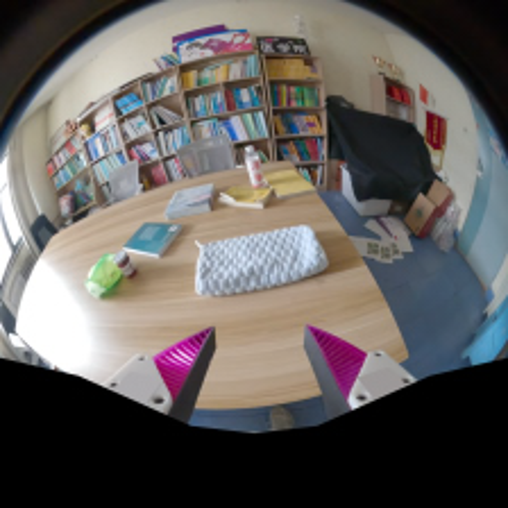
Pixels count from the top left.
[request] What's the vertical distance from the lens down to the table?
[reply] The camera is at 41.6 cm.
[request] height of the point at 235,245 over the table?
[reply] It's 3.5 cm up.
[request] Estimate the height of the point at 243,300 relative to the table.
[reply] Its height is 0.0 cm.
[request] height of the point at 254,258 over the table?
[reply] It's 3.7 cm up.
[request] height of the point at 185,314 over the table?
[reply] Its height is 0.0 cm.
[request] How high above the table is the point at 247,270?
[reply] It's 4.3 cm up.
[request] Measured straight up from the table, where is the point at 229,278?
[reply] It's 4.2 cm up.
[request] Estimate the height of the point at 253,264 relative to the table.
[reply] It's 4.0 cm up.
